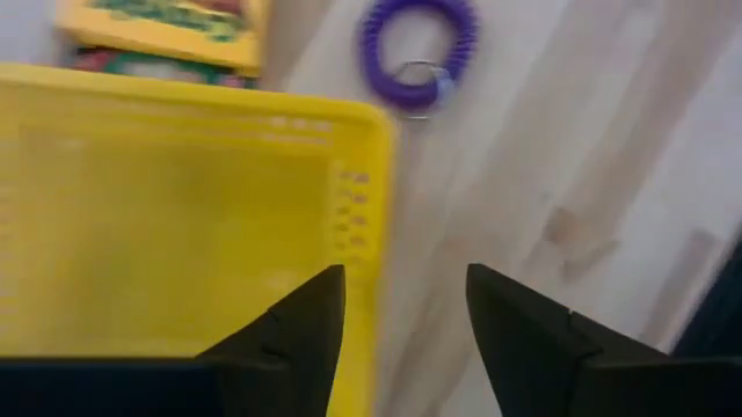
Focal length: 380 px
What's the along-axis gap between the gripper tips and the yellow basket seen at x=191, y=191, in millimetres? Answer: The yellow basket seen at x=191, y=191 is 52 mm ahead.
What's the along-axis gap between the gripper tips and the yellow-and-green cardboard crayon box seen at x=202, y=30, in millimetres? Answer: The yellow-and-green cardboard crayon box seen at x=202, y=30 is 61 mm ahead.
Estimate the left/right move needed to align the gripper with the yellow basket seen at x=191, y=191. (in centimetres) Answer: It comes to 8.6 cm to the left.
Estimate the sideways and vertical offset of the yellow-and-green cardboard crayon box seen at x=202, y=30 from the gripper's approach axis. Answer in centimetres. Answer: The in-plane displacement from the gripper axis to the yellow-and-green cardboard crayon box seen at x=202, y=30 amounts to 7.6 cm to the left and 7.2 cm up.
